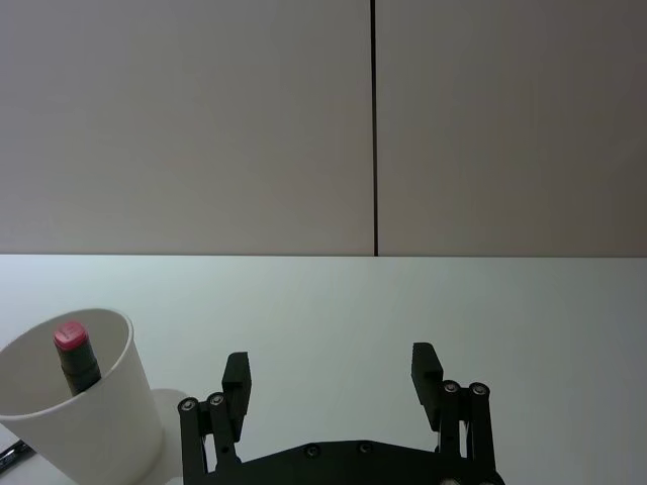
range to pixel (469, 95) = 38.5 centimeters
3D dist pixel (55, 56) to pixel (273, 52) = 23.5 centimeters
camera-to-pixel (127, 63) distance = 41.0 centimeters
pixel (584, 227) depth from viewpoint = 45.4 centimeters
sensor-to-pixel (608, 159) distance = 40.4 centimeters
lens-to-pixel (273, 52) distance = 38.6 centimeters
pixel (55, 56)/pixel (529, 408) closer to camera = Pixel (529, 408)
